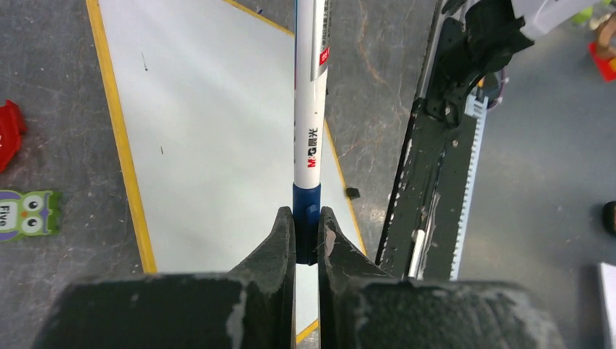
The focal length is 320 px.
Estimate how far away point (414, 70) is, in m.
0.523
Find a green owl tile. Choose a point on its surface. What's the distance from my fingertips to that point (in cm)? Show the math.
Where the fingertips would meet: pixel (308, 215), depth ~ 14.9 cm
Green owl tile: pixel (28, 210), depth ~ 33.3 cm
Ahead = object depth - fingertip depth = 33.3 - 14.9 = 18.4 cm
Right of the fingertips ~ -30.2 cm
Down from the fingertips ~ 1.9 cm
Straight-line distance = sqrt(ahead**2 + right**2 + down**2) = sqrt(18.4**2 + (-30.2)**2 + 1.9**2) = 35.4 cm
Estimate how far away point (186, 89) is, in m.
0.251
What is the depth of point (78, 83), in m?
0.385
